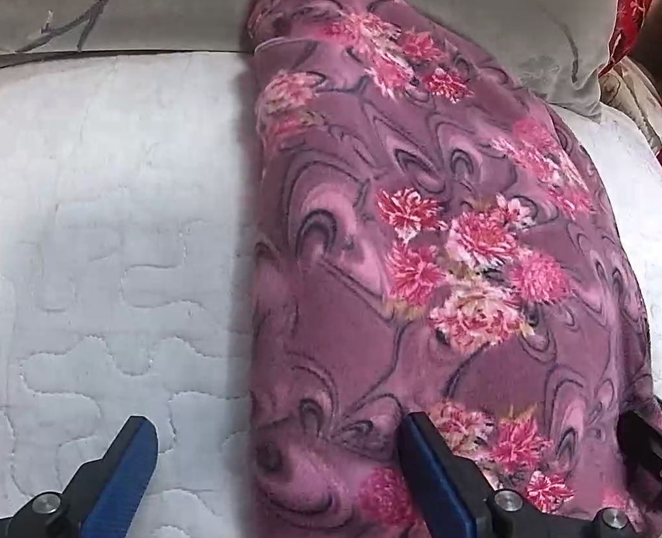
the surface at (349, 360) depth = 11.1 cm
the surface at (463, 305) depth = 13.0 cm
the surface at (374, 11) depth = 19.7 cm
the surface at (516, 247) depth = 15.1 cm
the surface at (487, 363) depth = 12.4 cm
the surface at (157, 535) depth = 9.5 cm
